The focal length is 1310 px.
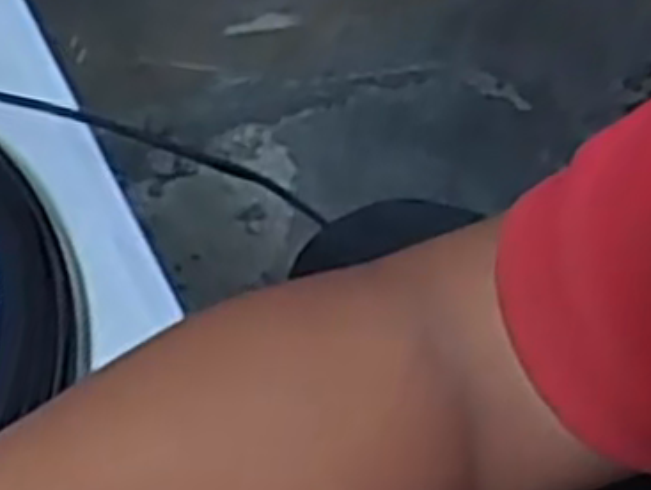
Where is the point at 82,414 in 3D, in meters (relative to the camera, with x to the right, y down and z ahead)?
(-0.066, 0.046, 0.359)

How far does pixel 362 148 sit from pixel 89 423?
42.65 inches

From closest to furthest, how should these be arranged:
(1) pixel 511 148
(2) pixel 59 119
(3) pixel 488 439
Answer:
1. (3) pixel 488 439
2. (2) pixel 59 119
3. (1) pixel 511 148

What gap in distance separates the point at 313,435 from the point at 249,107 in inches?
44.35

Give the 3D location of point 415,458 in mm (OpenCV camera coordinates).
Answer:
(26, 62, 381)

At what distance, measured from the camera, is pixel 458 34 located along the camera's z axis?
1.531m

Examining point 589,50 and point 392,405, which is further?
point 589,50

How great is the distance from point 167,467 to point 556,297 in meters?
0.119

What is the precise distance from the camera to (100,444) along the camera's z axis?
349 millimetres

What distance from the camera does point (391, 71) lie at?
1.502m

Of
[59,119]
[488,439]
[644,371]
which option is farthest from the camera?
[59,119]

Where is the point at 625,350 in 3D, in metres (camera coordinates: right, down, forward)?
(0.083, 0.029, 0.362)

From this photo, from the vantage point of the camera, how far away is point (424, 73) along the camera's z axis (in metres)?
1.495

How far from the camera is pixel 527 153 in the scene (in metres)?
1.420

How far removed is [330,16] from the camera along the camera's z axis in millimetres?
1552

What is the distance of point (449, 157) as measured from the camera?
4.671 ft

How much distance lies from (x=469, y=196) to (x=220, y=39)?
363 millimetres

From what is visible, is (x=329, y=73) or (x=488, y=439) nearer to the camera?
(x=488, y=439)

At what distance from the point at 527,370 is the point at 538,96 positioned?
1.114 m

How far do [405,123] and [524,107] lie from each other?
5.30 inches

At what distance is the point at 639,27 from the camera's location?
1503 millimetres

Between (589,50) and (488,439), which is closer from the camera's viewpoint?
(488,439)

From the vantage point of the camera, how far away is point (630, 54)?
148.9 cm
